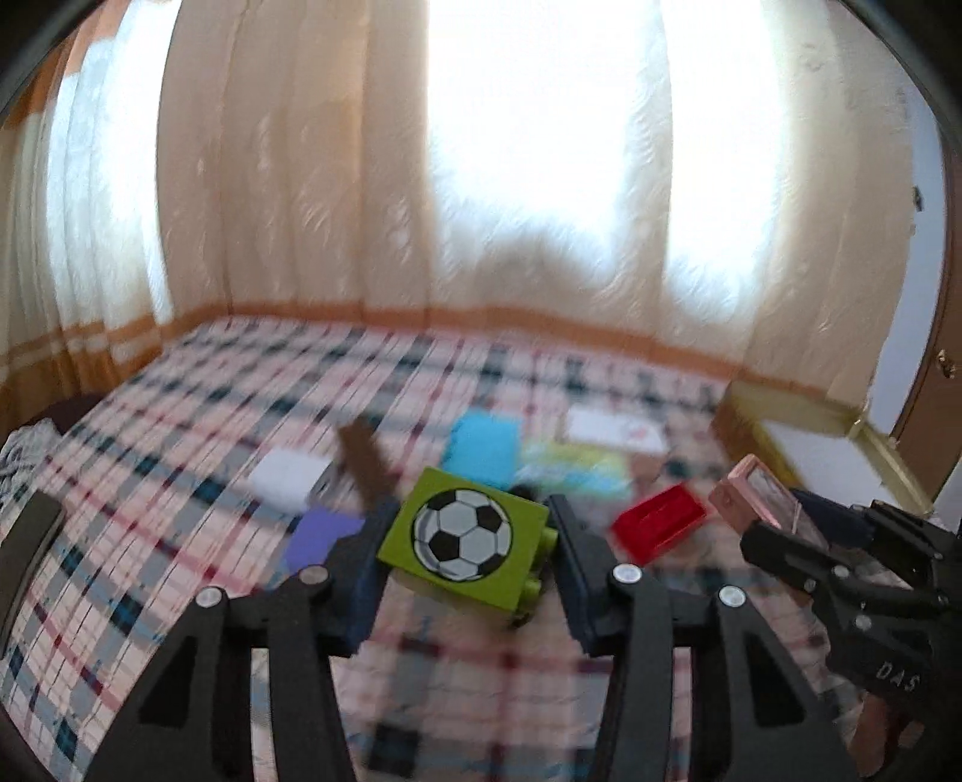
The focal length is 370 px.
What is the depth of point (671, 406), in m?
0.34
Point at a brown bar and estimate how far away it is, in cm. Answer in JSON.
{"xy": [364, 461], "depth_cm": 22.6}
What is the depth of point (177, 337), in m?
0.45
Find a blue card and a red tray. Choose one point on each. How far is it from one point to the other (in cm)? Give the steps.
Blue card: at (484, 446), depth ≈ 22.2 cm
Red tray: at (658, 521), depth ≈ 19.0 cm
Gap across the image ≈ 11.1 cm
Depth gap = 22.2 - 19.0 = 3.2 cm
Straight-line distance = √(gap across the image² + depth gap²) = √(11.1² + 3.2²) = 11.6 cm
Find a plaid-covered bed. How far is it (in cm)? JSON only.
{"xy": [180, 421], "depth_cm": 25.9}
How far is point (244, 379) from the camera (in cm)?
32.5
